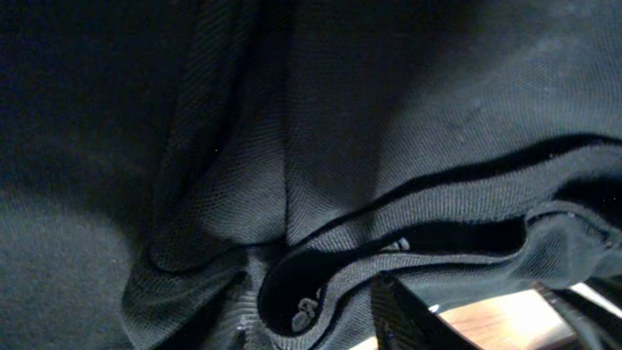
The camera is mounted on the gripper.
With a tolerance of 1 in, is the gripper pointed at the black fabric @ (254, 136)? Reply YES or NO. NO
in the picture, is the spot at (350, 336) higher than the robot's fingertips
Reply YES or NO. NO
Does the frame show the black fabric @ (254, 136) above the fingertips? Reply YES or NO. YES
